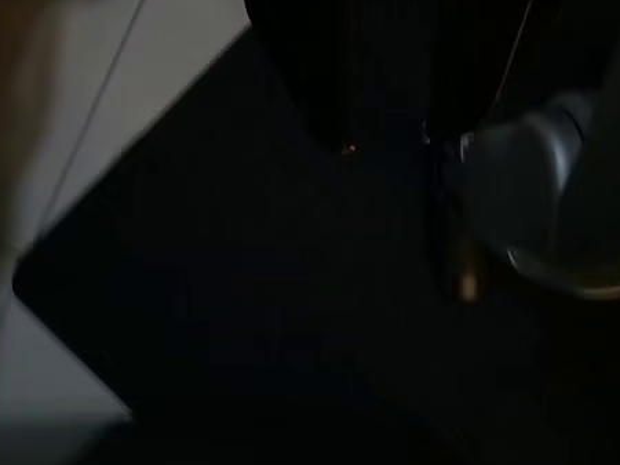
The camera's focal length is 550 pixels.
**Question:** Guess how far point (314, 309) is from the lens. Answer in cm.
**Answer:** 59 cm

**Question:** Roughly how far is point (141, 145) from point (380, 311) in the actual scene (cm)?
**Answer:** 32 cm

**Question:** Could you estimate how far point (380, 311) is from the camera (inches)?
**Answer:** 23 in

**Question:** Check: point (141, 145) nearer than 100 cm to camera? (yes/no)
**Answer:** Yes

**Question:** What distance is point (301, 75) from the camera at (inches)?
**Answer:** 3 in

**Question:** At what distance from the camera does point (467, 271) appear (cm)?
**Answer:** 58 cm

